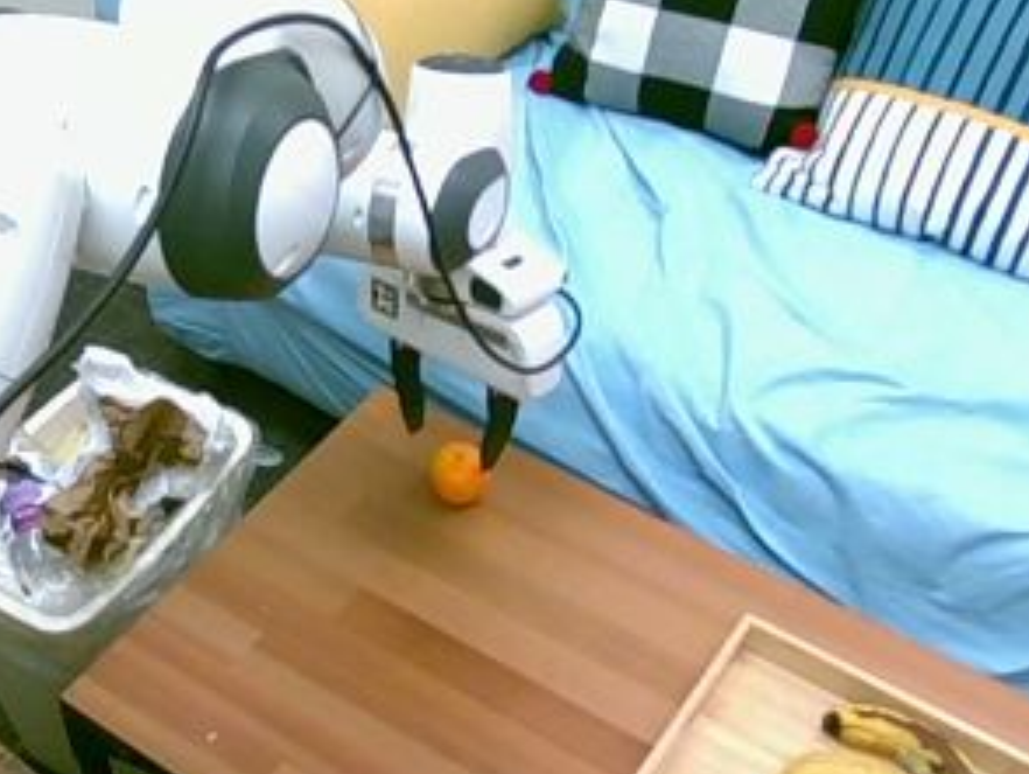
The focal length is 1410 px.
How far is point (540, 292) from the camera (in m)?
1.08
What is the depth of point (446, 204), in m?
0.96
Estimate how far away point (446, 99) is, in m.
1.00
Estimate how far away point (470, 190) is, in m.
0.97
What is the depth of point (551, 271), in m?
1.10
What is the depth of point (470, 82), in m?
1.00
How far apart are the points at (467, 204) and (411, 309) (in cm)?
21.5
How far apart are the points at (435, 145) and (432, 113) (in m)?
0.03
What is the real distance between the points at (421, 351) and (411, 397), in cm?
4.4
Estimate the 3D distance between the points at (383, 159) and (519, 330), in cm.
35.2
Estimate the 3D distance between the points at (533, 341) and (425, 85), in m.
0.21
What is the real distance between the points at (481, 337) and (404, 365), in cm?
11.6
